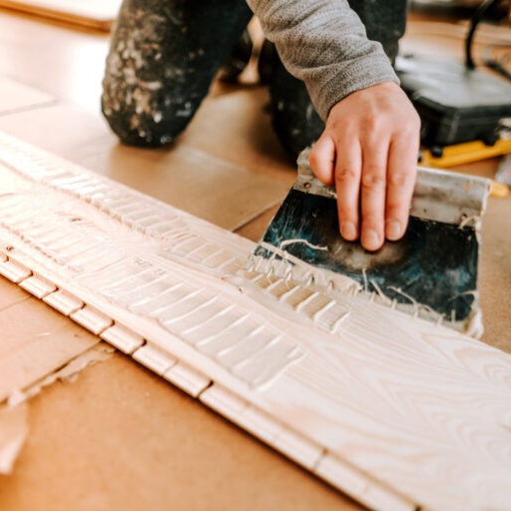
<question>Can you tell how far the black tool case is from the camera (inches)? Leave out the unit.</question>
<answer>41.9</answer>
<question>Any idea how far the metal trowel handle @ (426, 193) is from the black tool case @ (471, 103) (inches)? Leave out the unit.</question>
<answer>19.9</answer>
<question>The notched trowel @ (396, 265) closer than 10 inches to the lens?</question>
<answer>no</answer>
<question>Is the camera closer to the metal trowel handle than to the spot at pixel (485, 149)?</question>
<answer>yes</answer>
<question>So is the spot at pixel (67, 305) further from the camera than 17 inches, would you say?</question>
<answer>yes</answer>
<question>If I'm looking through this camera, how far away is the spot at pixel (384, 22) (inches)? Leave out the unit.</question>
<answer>36.4</answer>
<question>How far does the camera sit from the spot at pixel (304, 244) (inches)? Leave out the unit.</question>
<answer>26.1</answer>
